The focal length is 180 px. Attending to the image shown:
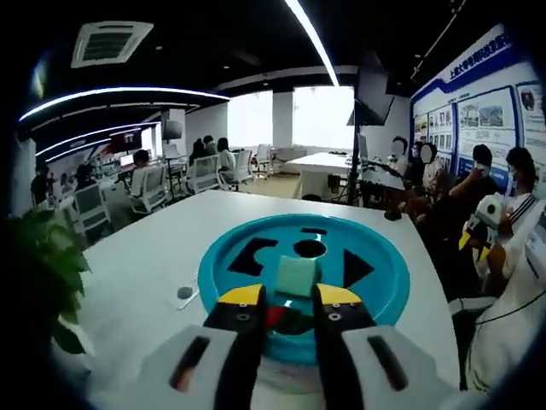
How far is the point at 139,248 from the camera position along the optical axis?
1.529ft

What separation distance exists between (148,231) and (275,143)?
468.0cm

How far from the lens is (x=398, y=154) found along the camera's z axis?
2135mm

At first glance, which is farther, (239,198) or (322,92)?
(322,92)

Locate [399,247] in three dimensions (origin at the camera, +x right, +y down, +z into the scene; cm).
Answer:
(37.6, 12.9, 49.1)

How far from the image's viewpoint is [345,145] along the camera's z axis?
13.996ft

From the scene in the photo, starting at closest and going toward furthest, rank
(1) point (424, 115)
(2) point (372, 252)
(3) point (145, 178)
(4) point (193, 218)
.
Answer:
1. (2) point (372, 252)
2. (4) point (193, 218)
3. (3) point (145, 178)
4. (1) point (424, 115)

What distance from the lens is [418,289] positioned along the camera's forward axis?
313 mm

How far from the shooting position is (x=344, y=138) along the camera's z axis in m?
4.212

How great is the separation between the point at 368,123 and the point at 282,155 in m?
3.444

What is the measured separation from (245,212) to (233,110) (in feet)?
17.457

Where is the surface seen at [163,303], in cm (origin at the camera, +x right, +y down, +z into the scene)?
(-27.0, 21.3, 28.9)

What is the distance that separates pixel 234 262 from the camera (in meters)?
0.165

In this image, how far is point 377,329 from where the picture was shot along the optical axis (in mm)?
56

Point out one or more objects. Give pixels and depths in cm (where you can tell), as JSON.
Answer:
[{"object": "teal bucket lid", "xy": [385, 286], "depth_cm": 12.3}, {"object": "leafy plant", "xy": [39, 273]}, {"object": "small grey disc", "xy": [184, 294], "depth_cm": 32.8}, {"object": "green cube", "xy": [297, 276], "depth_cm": 12.7}]

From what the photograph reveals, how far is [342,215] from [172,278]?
661 mm

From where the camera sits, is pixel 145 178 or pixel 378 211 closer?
pixel 378 211

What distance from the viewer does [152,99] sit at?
10.742 feet
